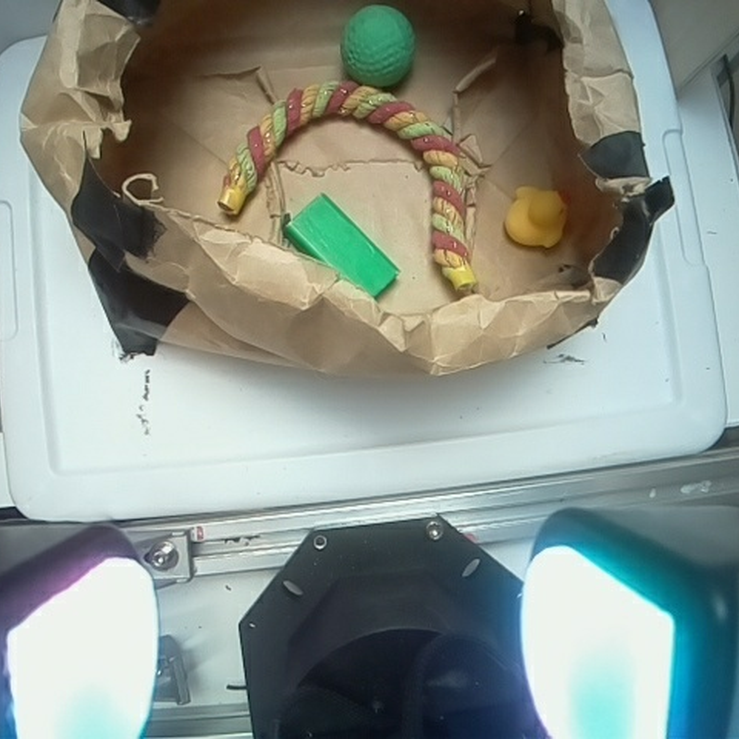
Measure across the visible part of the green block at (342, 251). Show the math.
True size ≈ 6.3 cm
Opposite edges: (300, 212), (386, 292)
Apparent size = √((386 - 300)² + (292 - 212)²) = 117 px
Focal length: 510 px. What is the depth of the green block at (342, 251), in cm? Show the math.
Depth = focal length · true size / apparent size = 510 · 6.3 / 117 = 27.5 cm
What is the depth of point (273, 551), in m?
0.280
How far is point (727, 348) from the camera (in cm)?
27.9
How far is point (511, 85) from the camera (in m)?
0.285
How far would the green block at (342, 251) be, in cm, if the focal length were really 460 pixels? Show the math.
Depth = focal length · true size / apparent size = 460 · 6.3 / 117 = 24.8 cm
